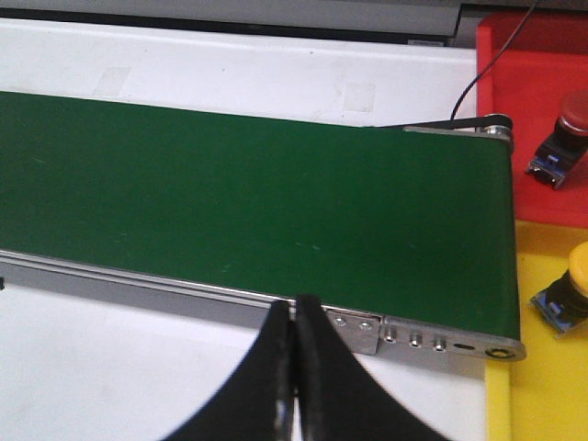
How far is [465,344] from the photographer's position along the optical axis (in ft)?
0.849

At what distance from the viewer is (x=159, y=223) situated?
316 mm

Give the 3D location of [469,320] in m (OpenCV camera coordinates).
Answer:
(0.102, 0.063, 0.259)

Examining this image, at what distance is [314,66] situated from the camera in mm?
494

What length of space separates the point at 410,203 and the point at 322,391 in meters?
0.247

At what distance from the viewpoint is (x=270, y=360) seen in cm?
8.2

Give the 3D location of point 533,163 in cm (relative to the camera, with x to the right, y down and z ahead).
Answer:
(19.9, -3.8, 37.6)

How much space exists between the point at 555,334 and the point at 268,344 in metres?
0.302

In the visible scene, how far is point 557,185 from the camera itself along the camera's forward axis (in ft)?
1.218

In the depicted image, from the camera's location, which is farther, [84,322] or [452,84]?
[452,84]

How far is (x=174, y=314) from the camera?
0.355 meters

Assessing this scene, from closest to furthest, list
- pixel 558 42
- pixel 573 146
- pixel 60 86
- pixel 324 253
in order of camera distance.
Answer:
pixel 324 253 → pixel 573 146 → pixel 558 42 → pixel 60 86

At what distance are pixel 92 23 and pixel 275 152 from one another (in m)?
0.385

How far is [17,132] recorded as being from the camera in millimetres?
377

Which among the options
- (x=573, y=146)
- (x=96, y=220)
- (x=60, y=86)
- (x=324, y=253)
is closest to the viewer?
(x=324, y=253)

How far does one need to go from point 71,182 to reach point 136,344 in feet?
0.434

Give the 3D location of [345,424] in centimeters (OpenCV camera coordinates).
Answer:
(0.8, 3.0, 6.3)

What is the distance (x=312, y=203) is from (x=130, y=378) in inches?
7.22

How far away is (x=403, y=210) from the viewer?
30.3 centimetres

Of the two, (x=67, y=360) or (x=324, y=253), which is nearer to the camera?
(x=324, y=253)

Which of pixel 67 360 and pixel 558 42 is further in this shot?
pixel 558 42

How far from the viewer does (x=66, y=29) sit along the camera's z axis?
22.34 inches

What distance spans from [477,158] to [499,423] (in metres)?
0.170
